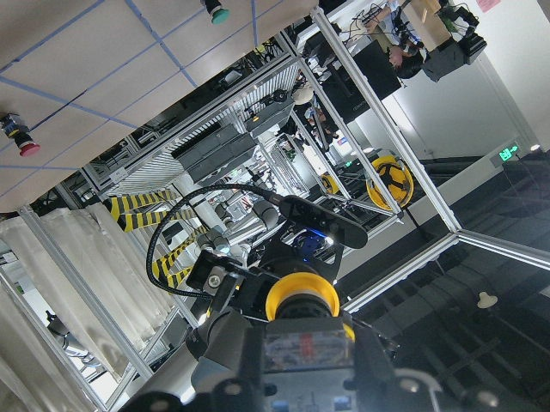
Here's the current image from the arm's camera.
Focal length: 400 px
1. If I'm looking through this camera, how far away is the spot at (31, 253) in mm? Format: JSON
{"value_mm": 2085}
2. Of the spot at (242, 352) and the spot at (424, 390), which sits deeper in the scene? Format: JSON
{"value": "spot at (242, 352)"}
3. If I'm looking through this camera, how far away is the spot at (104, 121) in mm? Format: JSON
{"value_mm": 1097}
